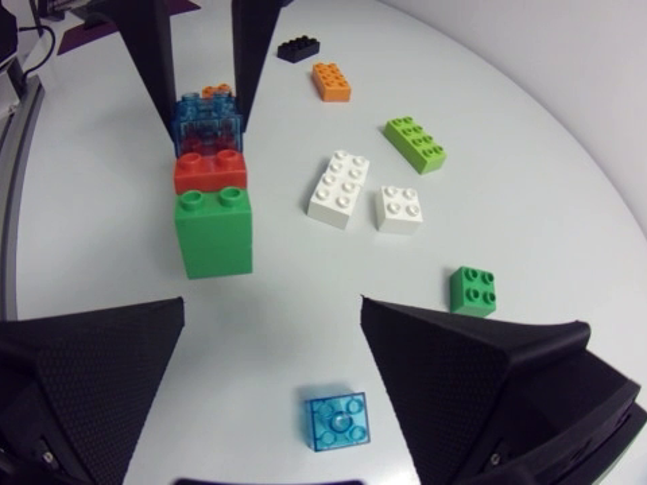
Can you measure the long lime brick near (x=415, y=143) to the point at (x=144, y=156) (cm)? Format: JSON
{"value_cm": 25.8}
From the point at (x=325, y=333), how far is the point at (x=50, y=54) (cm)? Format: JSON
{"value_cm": 43.8}
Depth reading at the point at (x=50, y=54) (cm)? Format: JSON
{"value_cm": 20.7}
